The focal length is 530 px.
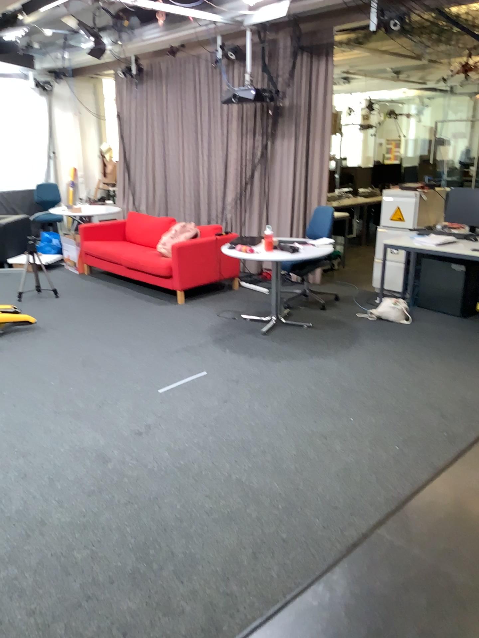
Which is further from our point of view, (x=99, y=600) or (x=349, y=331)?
(x=349, y=331)

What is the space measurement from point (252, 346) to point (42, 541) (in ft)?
8.04

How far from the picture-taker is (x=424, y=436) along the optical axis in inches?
119

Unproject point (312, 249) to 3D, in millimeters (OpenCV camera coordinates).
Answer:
(646, -554, 4672)

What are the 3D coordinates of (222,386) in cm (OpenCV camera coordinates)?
(-11, 52, 367)

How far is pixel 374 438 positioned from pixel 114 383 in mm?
1802

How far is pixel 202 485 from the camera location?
259 centimetres

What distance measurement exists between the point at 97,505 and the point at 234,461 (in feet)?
2.39

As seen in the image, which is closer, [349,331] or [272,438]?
[272,438]

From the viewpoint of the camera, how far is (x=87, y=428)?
10.2 feet

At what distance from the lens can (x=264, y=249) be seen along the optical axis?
4613mm

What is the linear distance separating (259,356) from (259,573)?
7.34ft

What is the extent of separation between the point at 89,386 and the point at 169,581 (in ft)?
6.26

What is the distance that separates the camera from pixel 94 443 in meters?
2.96

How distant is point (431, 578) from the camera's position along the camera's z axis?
203cm

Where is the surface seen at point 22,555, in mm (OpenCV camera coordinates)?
(-874, 988, 2146)

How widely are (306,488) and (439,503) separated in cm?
61

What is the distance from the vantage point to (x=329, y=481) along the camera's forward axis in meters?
2.62

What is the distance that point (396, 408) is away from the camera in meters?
3.35

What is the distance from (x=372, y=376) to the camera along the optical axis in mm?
3830

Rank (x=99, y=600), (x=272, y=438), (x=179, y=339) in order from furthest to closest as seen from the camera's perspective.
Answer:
1. (x=179, y=339)
2. (x=272, y=438)
3. (x=99, y=600)

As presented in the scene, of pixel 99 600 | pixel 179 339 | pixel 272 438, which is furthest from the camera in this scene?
pixel 179 339
